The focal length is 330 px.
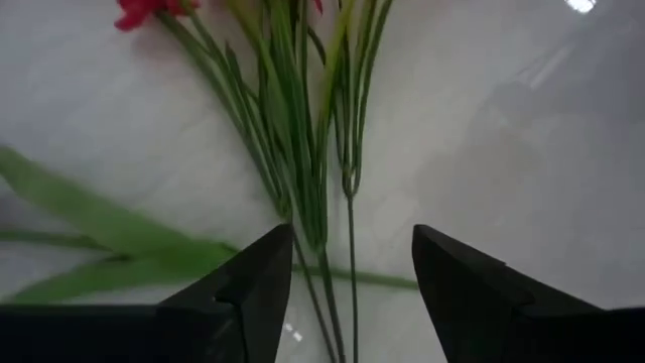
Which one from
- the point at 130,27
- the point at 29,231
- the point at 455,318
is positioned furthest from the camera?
the point at 130,27

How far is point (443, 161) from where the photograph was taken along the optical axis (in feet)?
0.59

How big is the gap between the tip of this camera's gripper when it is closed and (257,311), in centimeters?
4.7

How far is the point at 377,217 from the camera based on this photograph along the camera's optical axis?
16.7cm

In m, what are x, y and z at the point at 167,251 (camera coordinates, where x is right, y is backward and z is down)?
(-0.065, -0.134, 0.028)

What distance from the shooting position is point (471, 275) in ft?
0.23

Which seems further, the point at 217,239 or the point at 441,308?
the point at 217,239

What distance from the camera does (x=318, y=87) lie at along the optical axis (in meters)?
0.16

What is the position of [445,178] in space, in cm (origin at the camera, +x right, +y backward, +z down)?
(6.7, -18.0, -0.3)

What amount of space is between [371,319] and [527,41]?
19.9cm

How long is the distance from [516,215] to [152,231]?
0.622 feet

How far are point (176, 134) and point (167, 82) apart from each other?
0.03m

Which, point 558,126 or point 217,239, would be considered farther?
point 558,126

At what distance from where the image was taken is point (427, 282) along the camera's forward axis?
91 millimetres

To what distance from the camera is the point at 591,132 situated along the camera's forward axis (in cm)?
21.1

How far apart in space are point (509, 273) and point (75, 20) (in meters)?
0.20

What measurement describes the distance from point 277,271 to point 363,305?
0.286 ft

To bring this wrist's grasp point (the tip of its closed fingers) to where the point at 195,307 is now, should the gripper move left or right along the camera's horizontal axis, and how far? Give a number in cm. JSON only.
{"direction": "left", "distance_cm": 3.3}

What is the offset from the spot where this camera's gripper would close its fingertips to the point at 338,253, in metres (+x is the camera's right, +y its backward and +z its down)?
(-0.004, -0.050, 0.015)

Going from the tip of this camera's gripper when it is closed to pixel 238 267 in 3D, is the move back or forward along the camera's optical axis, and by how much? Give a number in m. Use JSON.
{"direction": "back", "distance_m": 0.036}

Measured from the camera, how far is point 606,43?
22.6 centimetres

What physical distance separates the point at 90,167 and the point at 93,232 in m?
0.03

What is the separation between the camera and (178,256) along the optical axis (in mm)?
135

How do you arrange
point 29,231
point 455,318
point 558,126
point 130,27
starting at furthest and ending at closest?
point 558,126 → point 130,27 → point 29,231 → point 455,318

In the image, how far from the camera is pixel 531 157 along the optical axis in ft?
0.64

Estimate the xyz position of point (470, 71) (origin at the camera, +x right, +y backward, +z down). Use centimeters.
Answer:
(8.8, -19.5, -6.8)

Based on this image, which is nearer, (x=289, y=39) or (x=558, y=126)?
(x=289, y=39)
